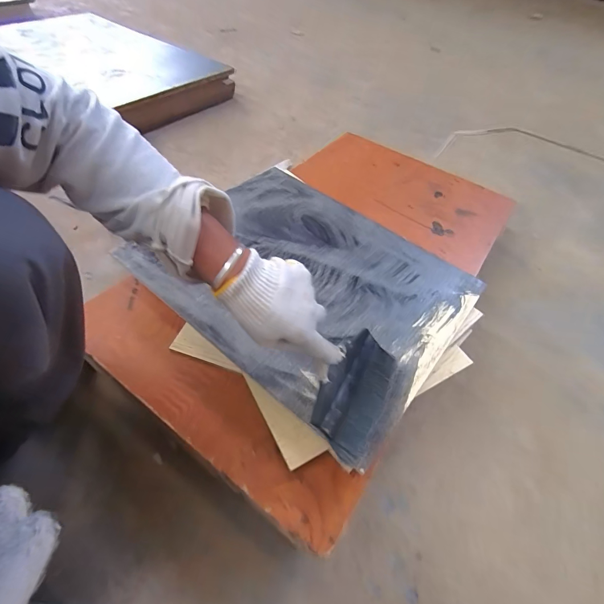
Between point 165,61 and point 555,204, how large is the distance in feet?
4.912

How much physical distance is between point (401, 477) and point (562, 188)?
1184mm

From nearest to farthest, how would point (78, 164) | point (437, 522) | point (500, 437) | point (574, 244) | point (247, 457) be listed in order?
point (78, 164) < point (247, 457) < point (437, 522) < point (500, 437) < point (574, 244)

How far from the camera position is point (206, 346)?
563mm

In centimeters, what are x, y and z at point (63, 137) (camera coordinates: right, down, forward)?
(-21.3, -14.7, 30.3)

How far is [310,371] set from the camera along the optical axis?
1.666ft

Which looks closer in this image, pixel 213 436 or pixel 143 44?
pixel 213 436

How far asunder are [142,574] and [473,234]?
90.9cm

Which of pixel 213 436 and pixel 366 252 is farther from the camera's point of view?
pixel 366 252

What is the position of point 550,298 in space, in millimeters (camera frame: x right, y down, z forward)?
(627, -8, 854)

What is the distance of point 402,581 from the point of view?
1.603 ft

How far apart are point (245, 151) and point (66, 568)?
3.833ft

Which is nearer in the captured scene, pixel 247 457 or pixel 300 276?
pixel 300 276

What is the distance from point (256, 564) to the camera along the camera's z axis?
0.482 metres

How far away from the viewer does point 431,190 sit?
0.938 meters

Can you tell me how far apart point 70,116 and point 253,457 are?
44.5cm

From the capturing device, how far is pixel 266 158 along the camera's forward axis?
45.92 inches

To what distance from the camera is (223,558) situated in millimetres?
487

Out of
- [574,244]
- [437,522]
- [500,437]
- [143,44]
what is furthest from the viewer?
[143,44]

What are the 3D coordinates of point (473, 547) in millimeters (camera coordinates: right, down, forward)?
(266, 380, 523)

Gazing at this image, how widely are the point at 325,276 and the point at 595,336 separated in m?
0.672

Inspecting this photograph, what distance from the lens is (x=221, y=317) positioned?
0.549 m

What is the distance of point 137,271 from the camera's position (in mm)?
593
